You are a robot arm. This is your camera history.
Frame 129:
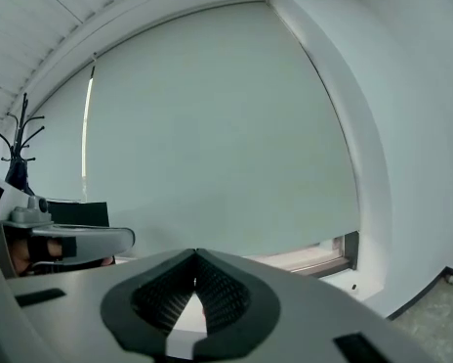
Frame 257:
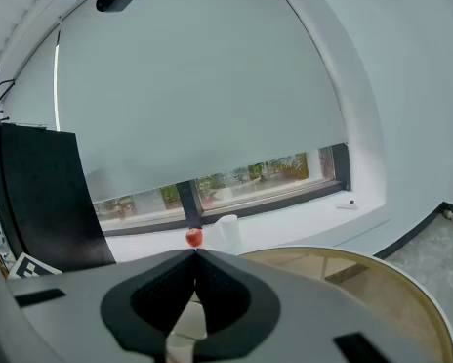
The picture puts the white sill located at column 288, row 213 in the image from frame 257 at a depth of 74 cm.
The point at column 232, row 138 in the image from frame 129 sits 74 cm from the camera.
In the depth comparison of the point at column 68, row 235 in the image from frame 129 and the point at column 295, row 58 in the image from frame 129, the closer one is the point at column 68, row 235 in the image from frame 129.
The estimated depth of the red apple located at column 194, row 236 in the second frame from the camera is 62 cm.
